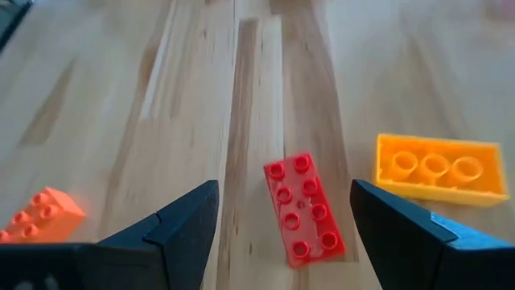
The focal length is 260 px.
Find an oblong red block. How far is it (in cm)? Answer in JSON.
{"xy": [304, 210], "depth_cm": 15.2}
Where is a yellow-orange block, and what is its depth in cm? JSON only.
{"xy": [435, 168], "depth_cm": 15.0}
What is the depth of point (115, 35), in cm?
30.5
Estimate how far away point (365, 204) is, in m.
0.092
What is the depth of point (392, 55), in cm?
21.8
